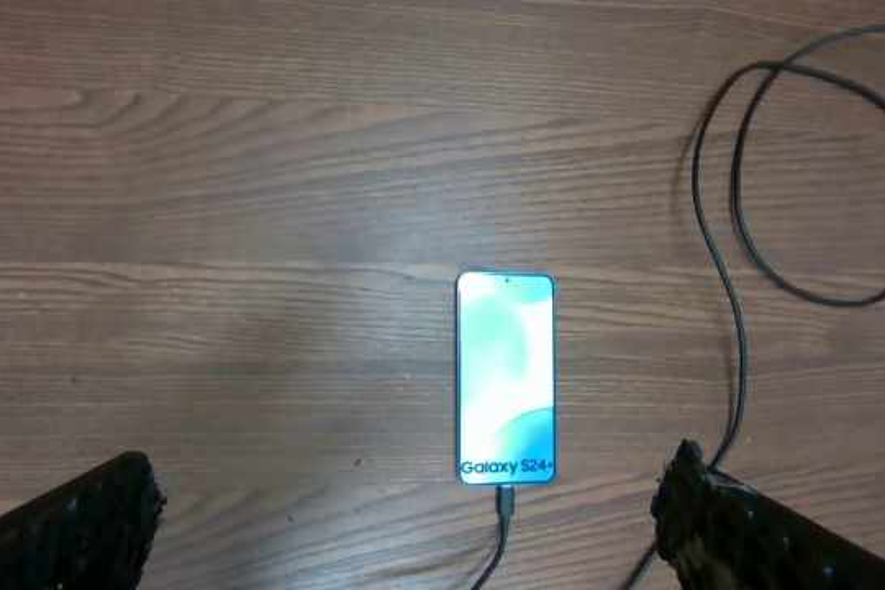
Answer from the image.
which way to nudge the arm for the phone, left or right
Right
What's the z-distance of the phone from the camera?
~399 mm
